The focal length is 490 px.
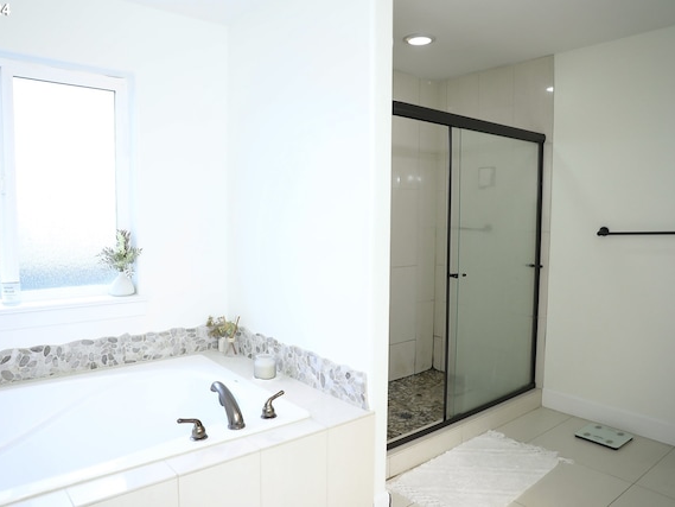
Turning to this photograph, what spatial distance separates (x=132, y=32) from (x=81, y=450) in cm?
199

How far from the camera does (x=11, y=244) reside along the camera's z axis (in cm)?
228

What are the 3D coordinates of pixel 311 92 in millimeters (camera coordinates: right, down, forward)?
(-116, -720, 2197)

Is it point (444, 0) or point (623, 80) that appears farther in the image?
point (623, 80)

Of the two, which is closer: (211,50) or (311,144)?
(311,144)

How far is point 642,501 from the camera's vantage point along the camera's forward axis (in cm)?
220

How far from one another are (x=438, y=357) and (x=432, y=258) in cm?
80

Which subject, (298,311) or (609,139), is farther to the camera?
(609,139)

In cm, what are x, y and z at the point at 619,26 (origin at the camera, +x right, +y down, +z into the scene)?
(154, -123, 269)

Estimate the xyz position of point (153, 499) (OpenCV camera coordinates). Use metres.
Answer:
(-0.54, 0.72, 1.44)

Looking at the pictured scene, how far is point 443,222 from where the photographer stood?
3927mm

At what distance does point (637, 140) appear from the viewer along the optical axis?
281 centimetres

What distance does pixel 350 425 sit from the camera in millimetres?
1907

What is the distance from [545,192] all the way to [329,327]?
1.94 meters

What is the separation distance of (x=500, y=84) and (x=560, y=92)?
0.46 metres

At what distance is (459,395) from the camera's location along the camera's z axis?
2.84m

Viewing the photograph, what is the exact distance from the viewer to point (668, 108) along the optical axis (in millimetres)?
2694

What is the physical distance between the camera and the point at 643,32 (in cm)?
276

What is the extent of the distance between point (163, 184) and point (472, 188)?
68.3 inches

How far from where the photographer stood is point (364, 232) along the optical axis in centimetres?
197

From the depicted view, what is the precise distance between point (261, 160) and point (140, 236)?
74 cm
